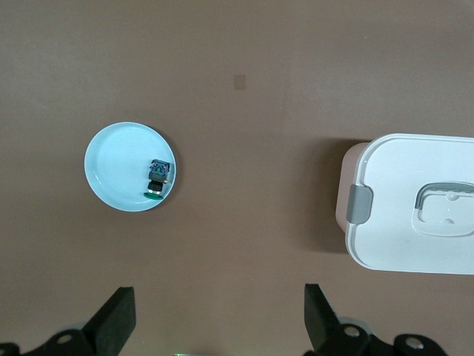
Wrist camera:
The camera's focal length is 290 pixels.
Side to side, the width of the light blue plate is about 7.3 inches.
